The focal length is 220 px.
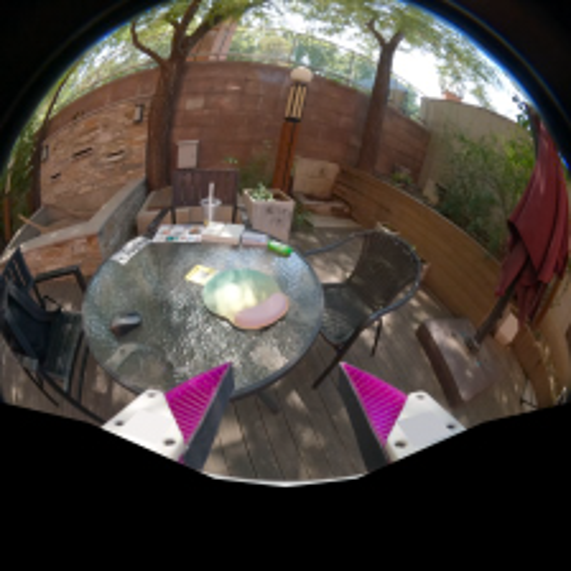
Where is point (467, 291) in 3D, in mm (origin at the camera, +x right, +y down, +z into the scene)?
(1971, 77, 1803)

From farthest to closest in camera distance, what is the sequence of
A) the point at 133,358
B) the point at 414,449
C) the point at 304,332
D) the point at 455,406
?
the point at 455,406 > the point at 304,332 > the point at 133,358 > the point at 414,449

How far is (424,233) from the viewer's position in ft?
7.500

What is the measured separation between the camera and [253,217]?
2040mm

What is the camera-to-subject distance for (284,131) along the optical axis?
6.777ft

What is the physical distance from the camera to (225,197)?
1.447 metres

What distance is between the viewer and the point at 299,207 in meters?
3.270

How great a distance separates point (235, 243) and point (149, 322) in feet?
1.513

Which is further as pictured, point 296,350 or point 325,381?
point 325,381

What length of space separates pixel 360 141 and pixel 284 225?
9.537ft

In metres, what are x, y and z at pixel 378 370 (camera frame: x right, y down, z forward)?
(0.636, 0.591, 1.358)

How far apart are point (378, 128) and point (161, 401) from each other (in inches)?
161.87

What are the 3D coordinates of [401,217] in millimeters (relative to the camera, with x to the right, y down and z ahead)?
(1535, -889, 2589)

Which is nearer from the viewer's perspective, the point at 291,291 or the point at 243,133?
the point at 291,291

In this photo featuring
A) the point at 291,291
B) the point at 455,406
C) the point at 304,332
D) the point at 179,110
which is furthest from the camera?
the point at 179,110

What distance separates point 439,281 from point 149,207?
3.518 meters

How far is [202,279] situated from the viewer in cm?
65.3

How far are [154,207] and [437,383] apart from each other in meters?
3.265

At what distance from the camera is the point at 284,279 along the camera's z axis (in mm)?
724

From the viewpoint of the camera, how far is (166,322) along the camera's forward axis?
1.644ft

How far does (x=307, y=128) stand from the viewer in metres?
3.126

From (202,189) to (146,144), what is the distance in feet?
7.327
